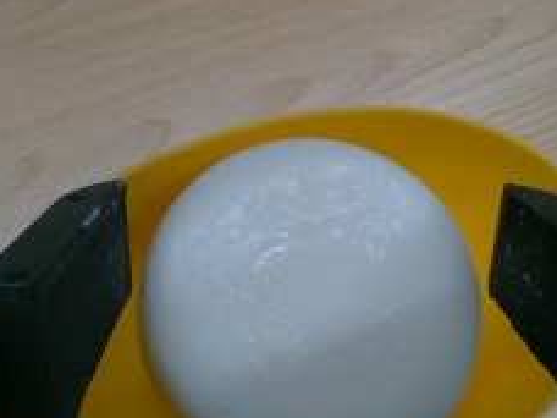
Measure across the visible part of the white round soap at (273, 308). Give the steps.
Actual size ≈ 5.1 cm
Edges: (142, 308), (477, 308)
Size in pixels = 477 - 142 = 335 px
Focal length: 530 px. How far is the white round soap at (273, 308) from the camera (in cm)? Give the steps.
Distance from the camera = focal length · actual size / size in pixels = 530 · 5.1 / 335 = 8.1 cm
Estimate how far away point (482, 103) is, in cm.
18.7
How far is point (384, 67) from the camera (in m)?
0.190
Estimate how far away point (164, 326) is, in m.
0.077
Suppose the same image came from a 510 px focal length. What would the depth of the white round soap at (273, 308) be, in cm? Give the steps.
Distance from the camera = focal length · actual size / size in pixels = 510 · 5.1 / 335 = 7.8 cm
